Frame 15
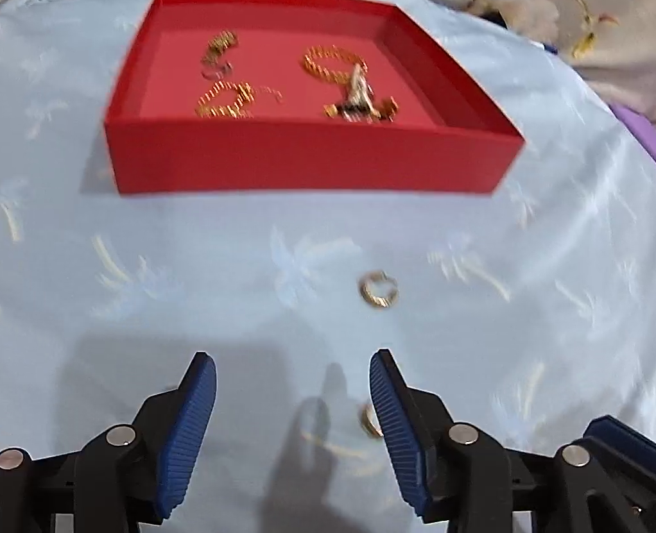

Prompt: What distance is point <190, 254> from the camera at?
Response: I'd estimate 17.5 cm.

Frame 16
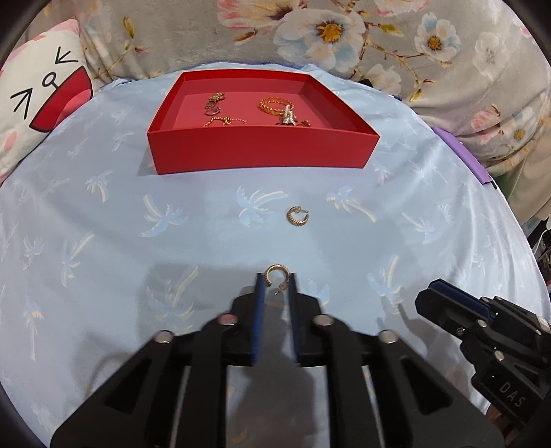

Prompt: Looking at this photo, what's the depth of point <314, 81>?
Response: It's roughly 32.1 cm from the lens.

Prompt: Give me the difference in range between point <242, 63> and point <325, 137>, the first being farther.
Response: Close to 21.1 cm.

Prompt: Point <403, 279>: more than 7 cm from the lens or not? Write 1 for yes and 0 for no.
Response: 1

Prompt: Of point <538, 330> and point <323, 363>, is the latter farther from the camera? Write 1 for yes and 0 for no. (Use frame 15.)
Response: 0

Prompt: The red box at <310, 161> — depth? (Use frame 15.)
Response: It's roughly 19.8 cm from the lens.

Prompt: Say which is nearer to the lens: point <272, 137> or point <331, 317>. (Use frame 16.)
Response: Point <331, 317>, I think.

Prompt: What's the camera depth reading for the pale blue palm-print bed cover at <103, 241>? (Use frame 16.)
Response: About 13.0 cm from the camera.

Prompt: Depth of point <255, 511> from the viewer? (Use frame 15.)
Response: I'd say 11.7 cm.

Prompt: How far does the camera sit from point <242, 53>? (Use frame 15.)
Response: Close to 30.5 cm.

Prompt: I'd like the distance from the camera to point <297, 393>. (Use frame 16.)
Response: Approximately 9.4 cm.

